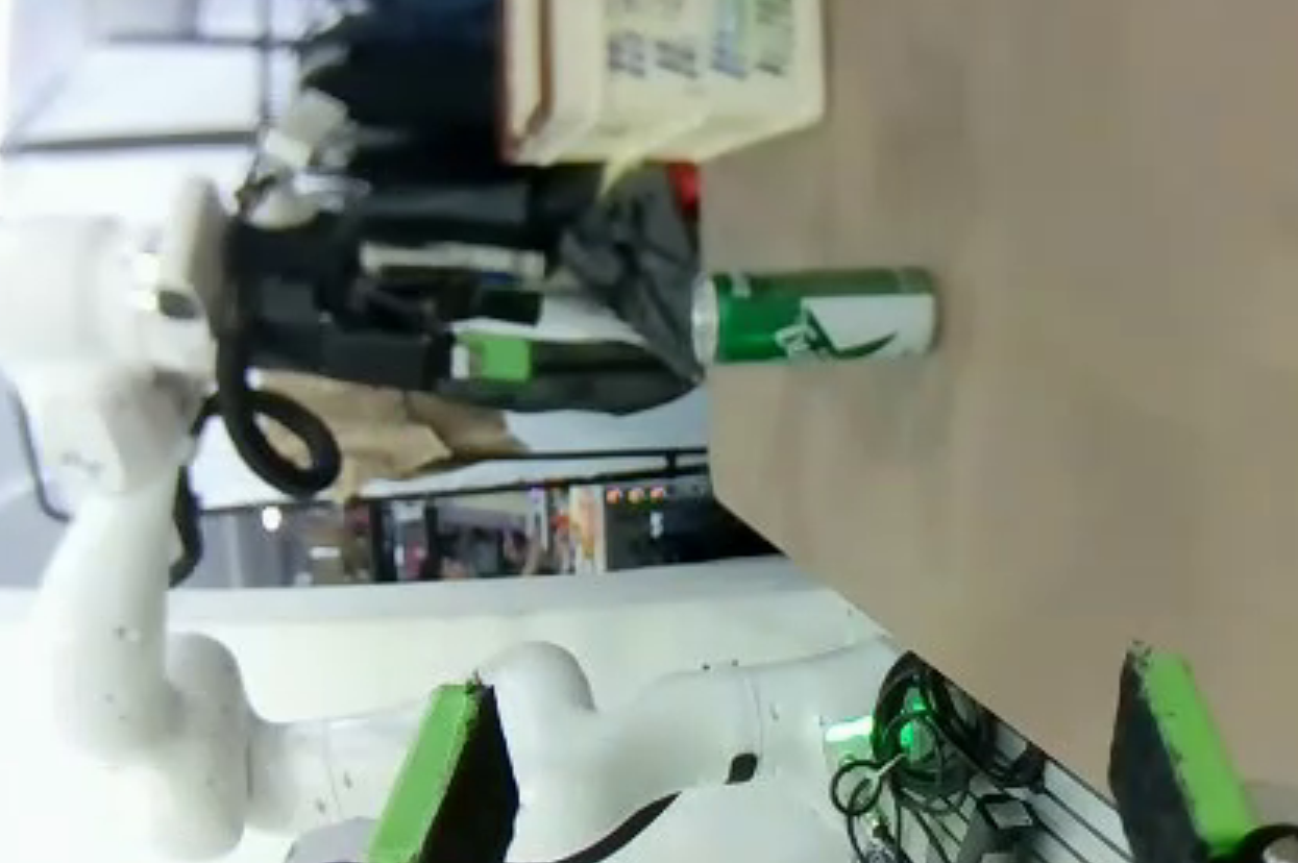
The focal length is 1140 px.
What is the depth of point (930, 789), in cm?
90.8
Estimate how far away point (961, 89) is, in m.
0.611
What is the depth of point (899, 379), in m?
0.712
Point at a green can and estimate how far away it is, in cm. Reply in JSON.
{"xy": [808, 314], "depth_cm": 62.7}
